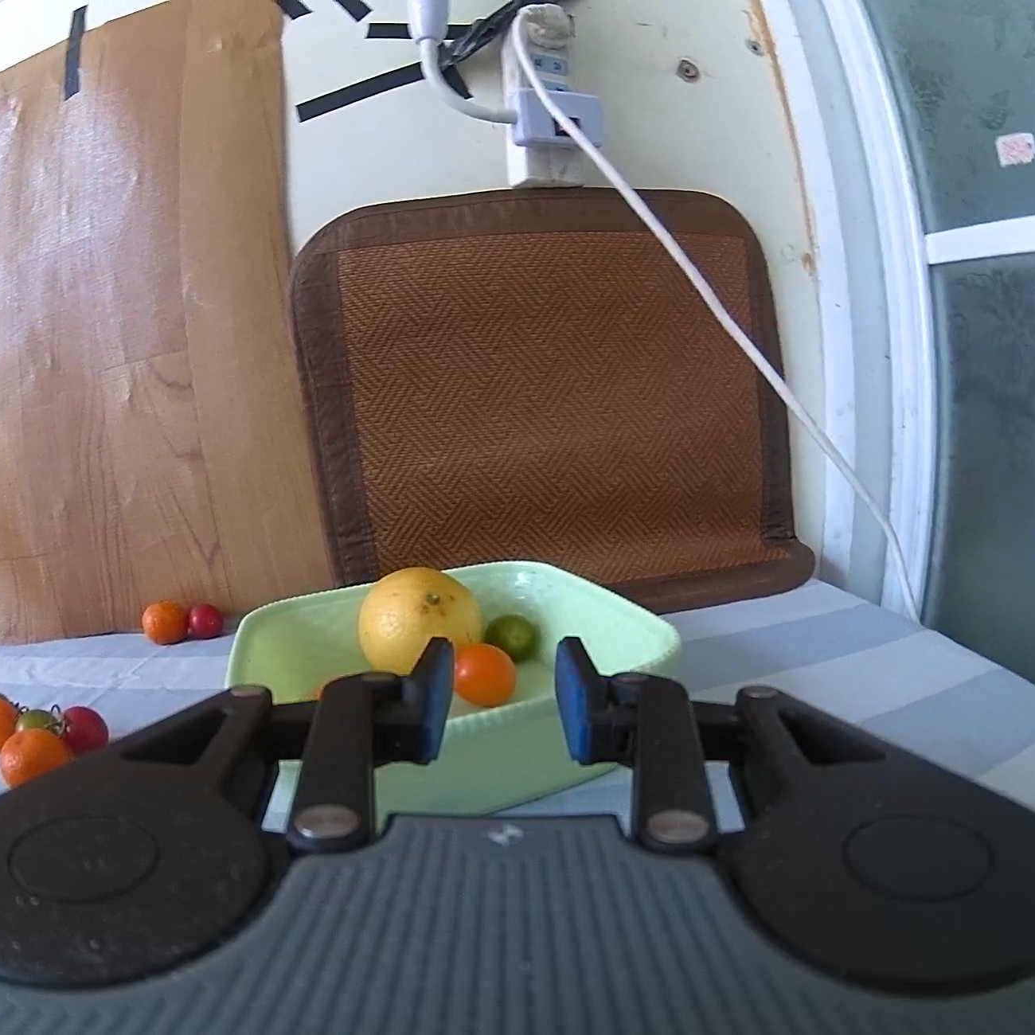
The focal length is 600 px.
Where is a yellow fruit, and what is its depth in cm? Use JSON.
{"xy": [415, 605], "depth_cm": 28.0}
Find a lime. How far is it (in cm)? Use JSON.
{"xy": [517, 634], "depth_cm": 31.7}
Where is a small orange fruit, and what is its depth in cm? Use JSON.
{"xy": [163, 623], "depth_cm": 40.8}
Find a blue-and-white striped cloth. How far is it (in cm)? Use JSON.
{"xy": [822, 645], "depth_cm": 29.9}
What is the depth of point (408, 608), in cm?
27.9
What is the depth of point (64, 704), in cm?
29.1
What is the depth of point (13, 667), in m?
0.349
